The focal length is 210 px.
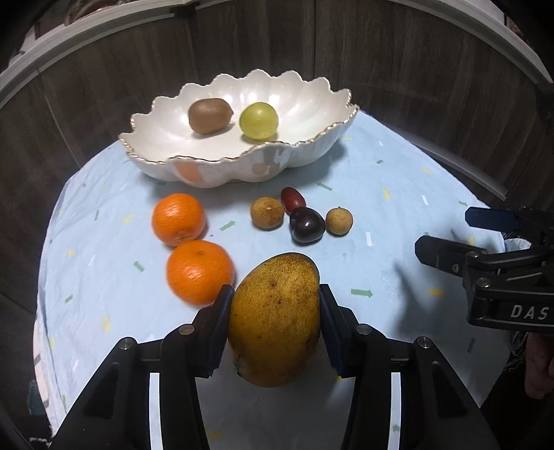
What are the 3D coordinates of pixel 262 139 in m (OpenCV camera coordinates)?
(-0.013, -0.115, 0.239)

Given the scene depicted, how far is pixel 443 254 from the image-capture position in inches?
3.62

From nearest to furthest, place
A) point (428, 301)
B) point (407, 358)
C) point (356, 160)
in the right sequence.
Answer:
1. point (407, 358)
2. point (428, 301)
3. point (356, 160)

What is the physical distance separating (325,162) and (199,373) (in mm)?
227

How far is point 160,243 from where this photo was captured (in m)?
0.172

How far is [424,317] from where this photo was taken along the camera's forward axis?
120 mm

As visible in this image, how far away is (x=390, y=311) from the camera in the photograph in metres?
0.128

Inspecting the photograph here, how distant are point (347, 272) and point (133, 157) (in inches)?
7.67

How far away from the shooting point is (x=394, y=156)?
23.2 cm

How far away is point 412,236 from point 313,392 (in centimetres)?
15.0

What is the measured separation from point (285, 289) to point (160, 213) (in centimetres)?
10.9

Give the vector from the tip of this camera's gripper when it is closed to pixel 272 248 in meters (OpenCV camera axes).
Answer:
(-0.001, -0.024, 0.035)

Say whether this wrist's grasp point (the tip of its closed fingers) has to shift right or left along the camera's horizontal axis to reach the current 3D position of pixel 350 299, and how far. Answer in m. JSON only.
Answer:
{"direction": "right", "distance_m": 0.053}

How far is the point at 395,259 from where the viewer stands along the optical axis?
15.2 centimetres

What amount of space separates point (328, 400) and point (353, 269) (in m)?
0.095

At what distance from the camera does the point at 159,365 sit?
62mm

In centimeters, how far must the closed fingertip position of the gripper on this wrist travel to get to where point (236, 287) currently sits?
3.2

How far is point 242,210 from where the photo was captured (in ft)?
0.624

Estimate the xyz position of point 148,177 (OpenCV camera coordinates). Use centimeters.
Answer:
(-16.1, -7.4, 23.1)

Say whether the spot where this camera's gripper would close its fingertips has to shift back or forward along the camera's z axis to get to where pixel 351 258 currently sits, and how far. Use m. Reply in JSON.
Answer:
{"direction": "forward", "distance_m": 0.025}

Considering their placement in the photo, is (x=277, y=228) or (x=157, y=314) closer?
(x=157, y=314)

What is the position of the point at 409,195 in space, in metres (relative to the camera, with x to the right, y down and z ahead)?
(0.144, -0.043, 0.192)

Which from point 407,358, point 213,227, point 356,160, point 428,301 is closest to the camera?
point 407,358

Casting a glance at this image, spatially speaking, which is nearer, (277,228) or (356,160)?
(277,228)

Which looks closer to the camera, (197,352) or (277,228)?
(197,352)

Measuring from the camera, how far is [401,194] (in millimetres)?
193

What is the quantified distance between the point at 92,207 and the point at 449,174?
48.2 centimetres
